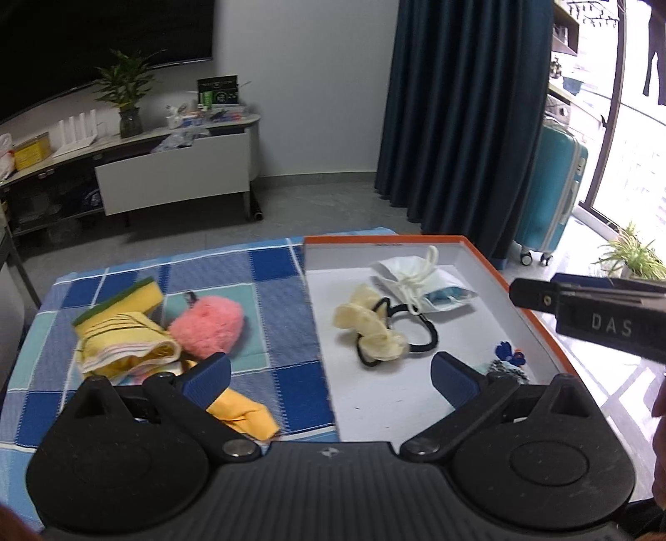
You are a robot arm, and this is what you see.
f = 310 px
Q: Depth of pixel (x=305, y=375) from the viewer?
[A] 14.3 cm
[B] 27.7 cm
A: [B]
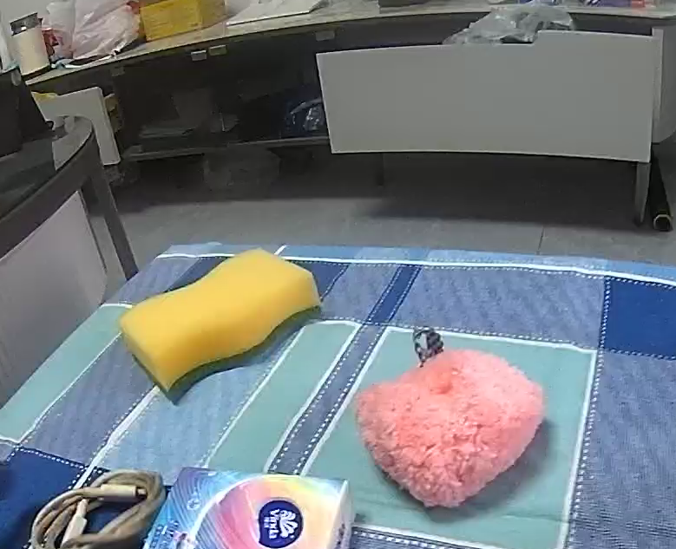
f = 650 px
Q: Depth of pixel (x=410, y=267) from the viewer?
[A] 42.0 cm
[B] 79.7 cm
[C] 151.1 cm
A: [A]
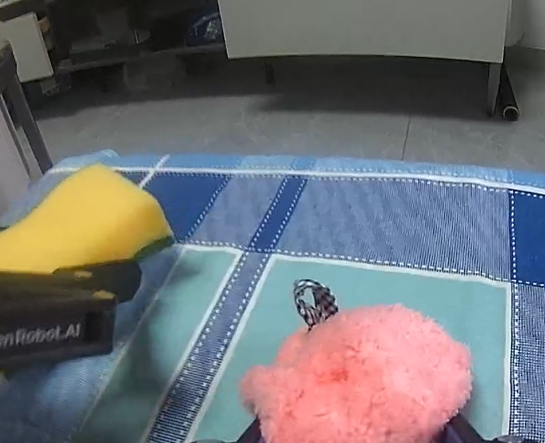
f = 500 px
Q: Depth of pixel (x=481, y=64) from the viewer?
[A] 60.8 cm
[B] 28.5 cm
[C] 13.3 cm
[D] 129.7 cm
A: [D]
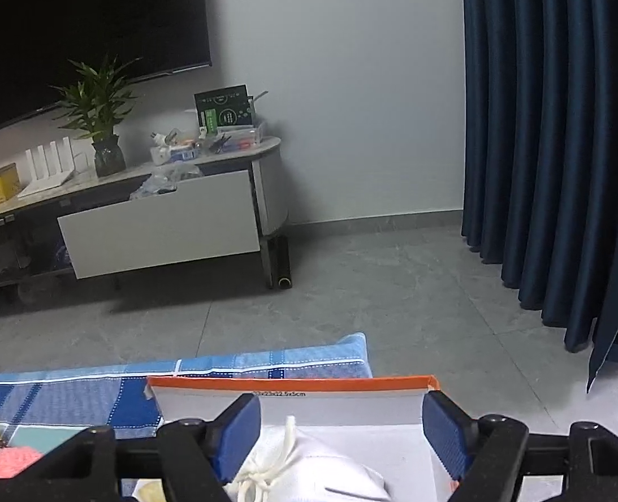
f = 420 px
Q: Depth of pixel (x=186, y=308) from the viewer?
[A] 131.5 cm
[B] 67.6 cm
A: [A]
